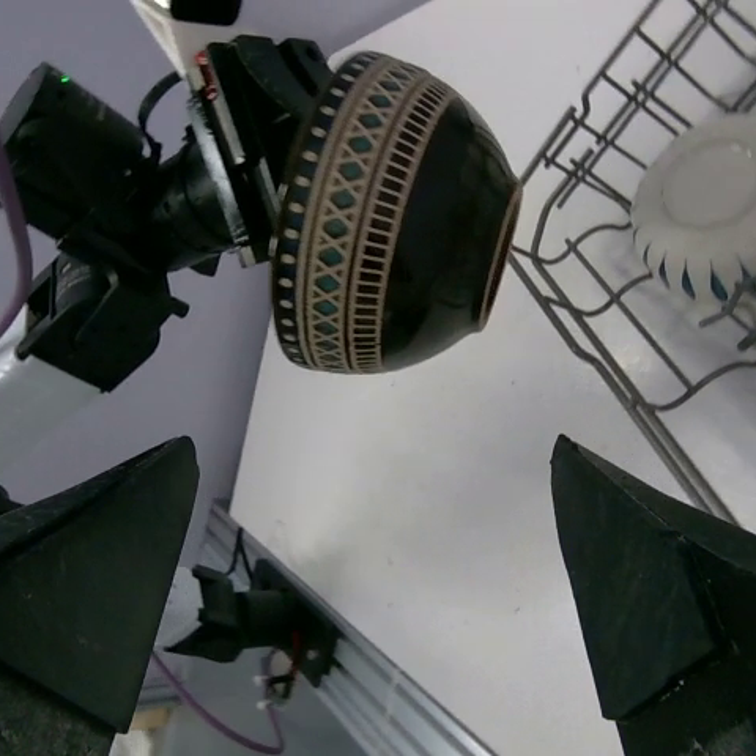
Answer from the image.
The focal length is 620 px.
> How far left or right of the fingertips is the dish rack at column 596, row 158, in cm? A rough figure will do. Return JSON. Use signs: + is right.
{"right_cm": 14}
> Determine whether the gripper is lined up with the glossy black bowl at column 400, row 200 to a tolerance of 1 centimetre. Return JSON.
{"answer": false}
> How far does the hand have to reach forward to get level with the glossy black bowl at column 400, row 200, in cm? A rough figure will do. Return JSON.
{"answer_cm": 7}
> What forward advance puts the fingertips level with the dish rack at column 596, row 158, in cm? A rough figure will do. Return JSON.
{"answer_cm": 29}
